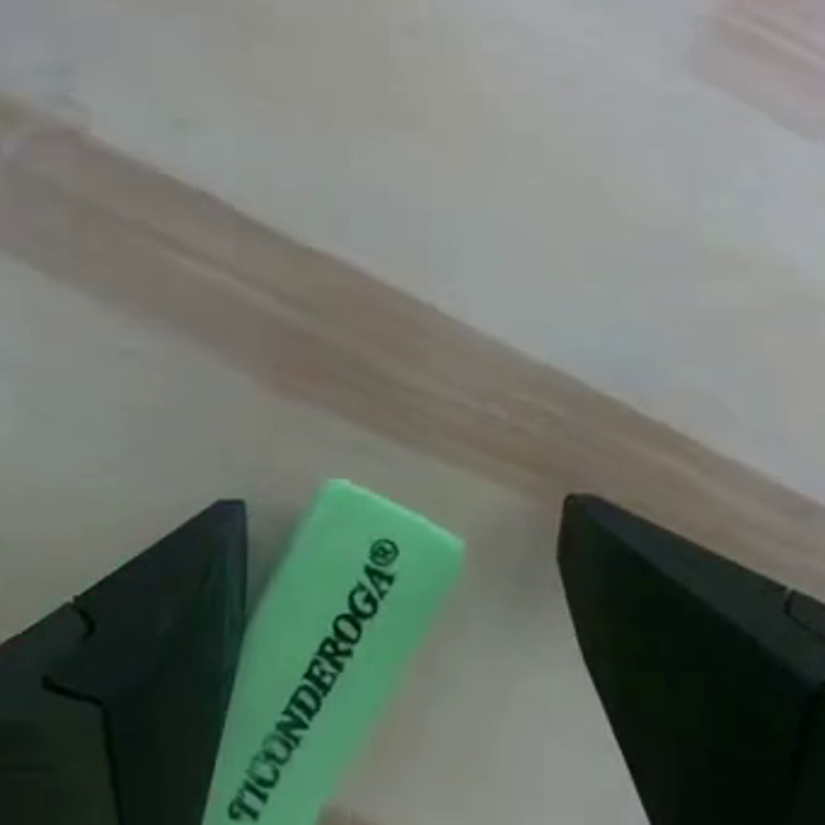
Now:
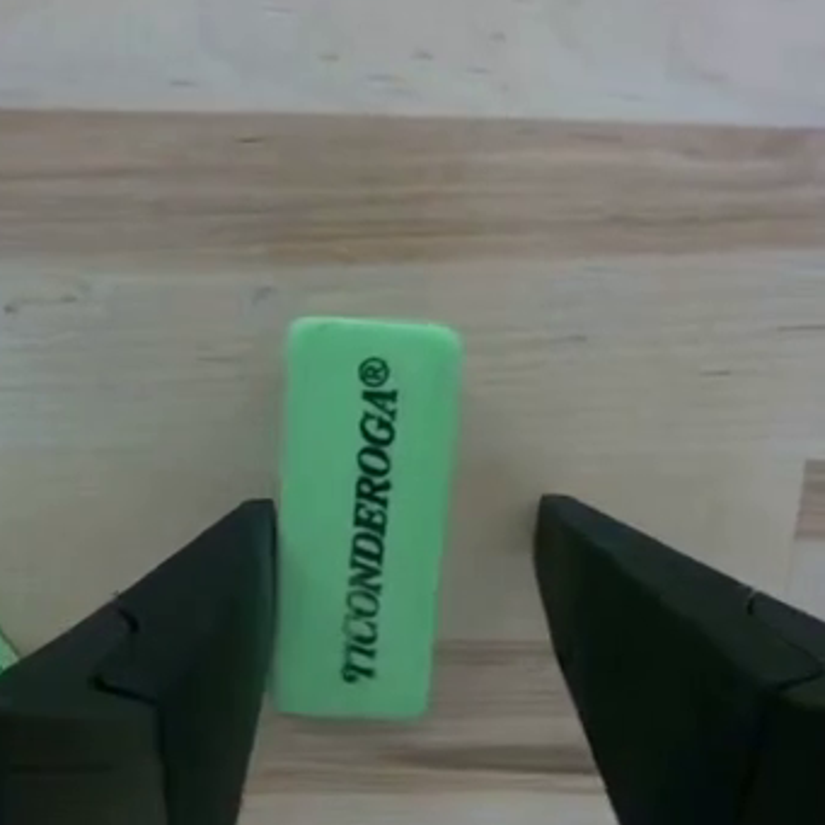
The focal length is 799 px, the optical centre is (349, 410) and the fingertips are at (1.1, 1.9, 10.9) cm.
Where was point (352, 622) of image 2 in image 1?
[258, 764]
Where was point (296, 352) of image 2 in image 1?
[324, 506]
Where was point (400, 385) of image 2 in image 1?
[400, 572]
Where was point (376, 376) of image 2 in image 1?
[384, 556]
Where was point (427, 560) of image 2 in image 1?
[354, 731]
